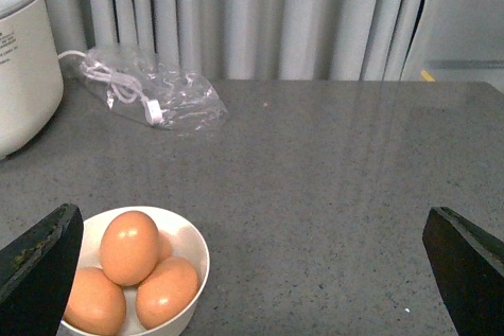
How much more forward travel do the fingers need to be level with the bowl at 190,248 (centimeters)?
16.8
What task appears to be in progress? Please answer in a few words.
Possibly handling eggs in a bowl.
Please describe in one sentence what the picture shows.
A white bowl of brown eggs rests on a dark grey speckled surface, with a clear plastic bag holding a white cable and part of a rounded white object behind it.
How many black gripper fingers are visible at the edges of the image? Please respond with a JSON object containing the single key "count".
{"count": 2}
